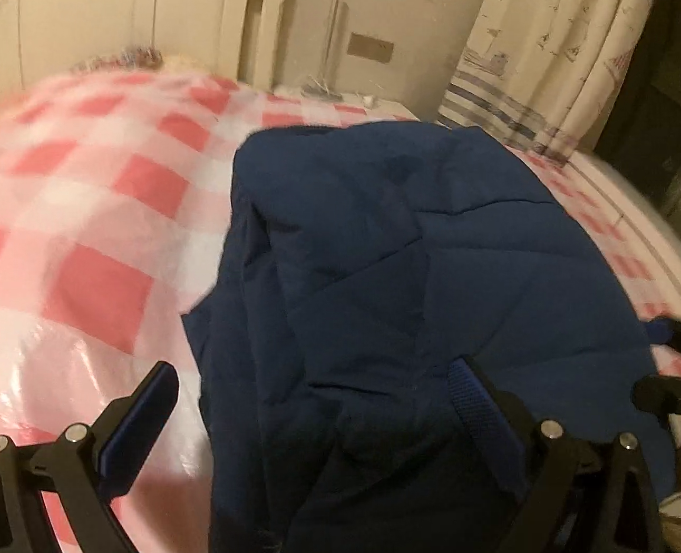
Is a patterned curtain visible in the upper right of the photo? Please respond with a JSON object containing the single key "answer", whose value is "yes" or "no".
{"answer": "yes"}
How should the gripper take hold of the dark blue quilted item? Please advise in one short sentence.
Gently pinch a loose fold of the fabric and lift it slowly.
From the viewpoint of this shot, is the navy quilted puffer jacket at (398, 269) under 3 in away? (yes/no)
no
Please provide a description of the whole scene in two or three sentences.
A dark blue quilted fabric item occupies the centre of an indoor scene, with a red-and-white checked covering spread around and behind it. Light-coloured walls or panels stand in the background, and a pale patterned curtain hangs at the upper right. Black gripper fingers with blue pads are visible along the lower and right edges.
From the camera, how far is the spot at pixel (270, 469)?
It's about 3.2 in away.
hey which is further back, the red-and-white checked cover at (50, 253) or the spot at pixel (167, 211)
The spot at pixel (167, 211) is farther.
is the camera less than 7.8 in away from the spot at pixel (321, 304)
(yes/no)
yes
